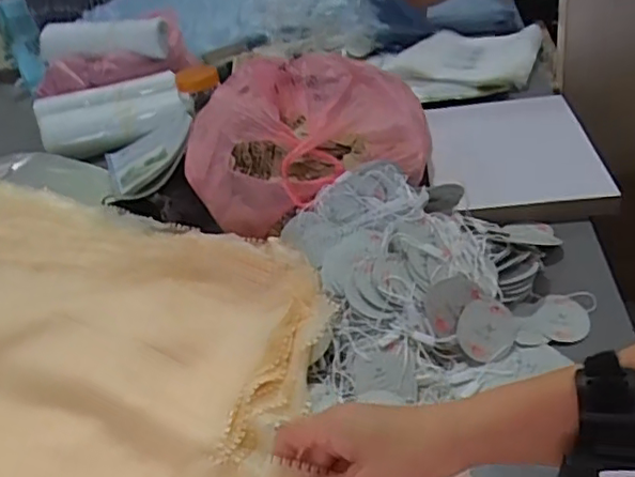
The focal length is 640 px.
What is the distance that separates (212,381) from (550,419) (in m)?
0.285

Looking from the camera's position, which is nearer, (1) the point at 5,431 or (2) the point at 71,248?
(1) the point at 5,431

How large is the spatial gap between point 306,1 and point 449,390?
0.695 meters

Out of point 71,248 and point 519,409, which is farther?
point 71,248

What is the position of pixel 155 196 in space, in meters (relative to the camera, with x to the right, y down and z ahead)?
(-0.198, -0.052, 0.785)

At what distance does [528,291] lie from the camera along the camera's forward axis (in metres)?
0.587

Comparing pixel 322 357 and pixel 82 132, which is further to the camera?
pixel 82 132

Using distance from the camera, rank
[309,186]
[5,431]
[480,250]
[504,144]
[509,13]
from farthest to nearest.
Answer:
[509,13]
[504,144]
[309,186]
[480,250]
[5,431]

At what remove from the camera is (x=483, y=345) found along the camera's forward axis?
1.810 ft

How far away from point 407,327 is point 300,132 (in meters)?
0.262

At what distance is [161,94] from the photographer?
0.953 m

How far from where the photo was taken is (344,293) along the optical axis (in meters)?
0.573

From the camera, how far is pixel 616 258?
98.9cm

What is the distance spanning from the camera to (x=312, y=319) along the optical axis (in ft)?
1.910

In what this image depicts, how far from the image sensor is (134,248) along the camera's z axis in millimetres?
699

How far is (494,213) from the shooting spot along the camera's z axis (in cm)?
69.0

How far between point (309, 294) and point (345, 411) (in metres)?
0.176

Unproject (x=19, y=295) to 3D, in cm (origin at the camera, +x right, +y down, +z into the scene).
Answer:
(-30.6, 5.9, 66.0)

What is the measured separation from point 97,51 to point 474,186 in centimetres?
63.9

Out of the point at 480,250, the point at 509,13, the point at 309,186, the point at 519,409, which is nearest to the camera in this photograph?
the point at 519,409

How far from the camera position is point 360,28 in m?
1.039

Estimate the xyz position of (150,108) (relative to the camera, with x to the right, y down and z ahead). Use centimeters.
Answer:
(-24.7, -19.2, 95.0)

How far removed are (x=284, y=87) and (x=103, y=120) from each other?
35.3 cm
